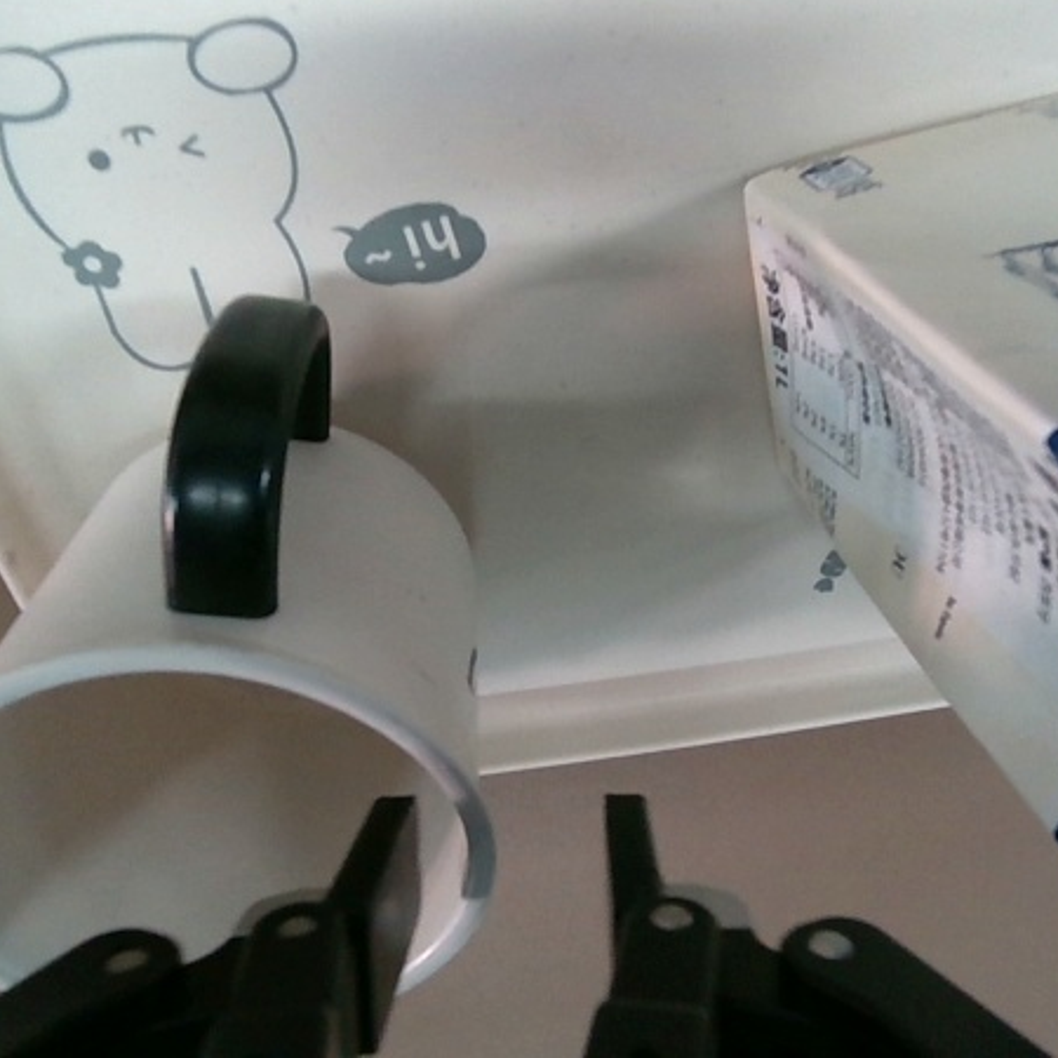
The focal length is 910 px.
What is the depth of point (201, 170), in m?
0.170
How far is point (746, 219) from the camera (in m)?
0.185
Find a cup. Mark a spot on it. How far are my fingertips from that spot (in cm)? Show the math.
Where the fingertips would meet: at (512, 848), depth: about 16.4 cm
Cup: at (109, 715), depth: about 18.5 cm
Ahead = object depth - fingertip depth = 18.5 - 16.4 = 2.1 cm
Right of the fingertips: about -8.4 cm
Down from the fingertips: about -1.9 cm
Total distance = sqrt(ahead^2 + right^2 + down^2) = sqrt(2.1^2 + (-8.4)^2 + (-1.9)^2) = 8.9 cm
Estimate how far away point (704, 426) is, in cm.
21.0
